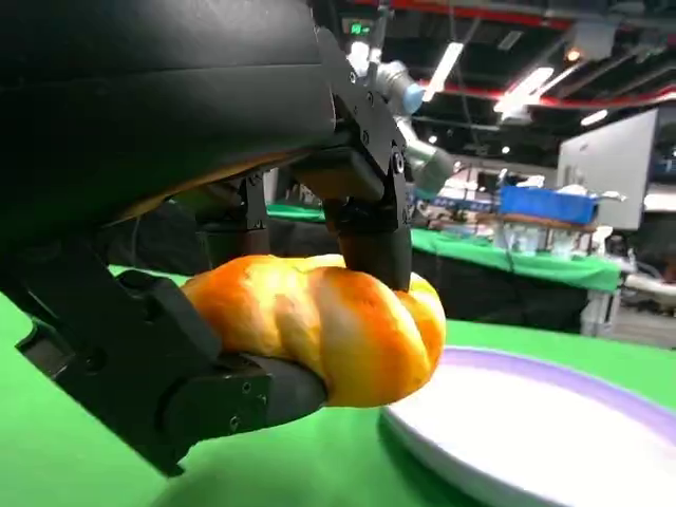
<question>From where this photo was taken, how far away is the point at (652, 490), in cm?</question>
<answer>About 20.9 centimetres.</answer>
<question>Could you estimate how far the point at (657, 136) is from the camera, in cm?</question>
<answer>About 116.0 centimetres.</answer>
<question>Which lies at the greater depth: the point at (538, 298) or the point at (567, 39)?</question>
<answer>The point at (567, 39).</answer>
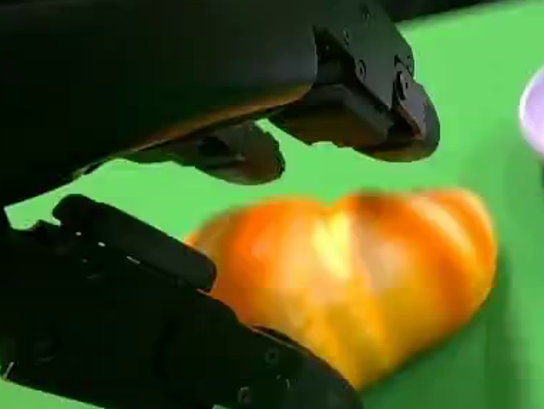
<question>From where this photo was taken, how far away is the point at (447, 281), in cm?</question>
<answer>About 15.2 centimetres.</answer>
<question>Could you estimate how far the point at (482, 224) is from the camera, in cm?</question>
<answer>About 16.4 centimetres.</answer>
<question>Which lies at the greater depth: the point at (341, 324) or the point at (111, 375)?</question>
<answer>The point at (341, 324).</answer>
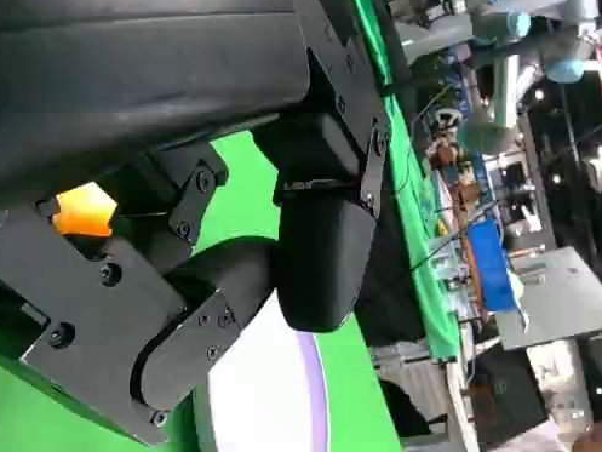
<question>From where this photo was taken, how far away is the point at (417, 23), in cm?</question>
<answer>About 163.4 centimetres.</answer>
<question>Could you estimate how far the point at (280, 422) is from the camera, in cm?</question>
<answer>About 39.1 centimetres.</answer>
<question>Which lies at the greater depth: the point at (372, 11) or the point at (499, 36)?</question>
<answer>The point at (499, 36).</answer>
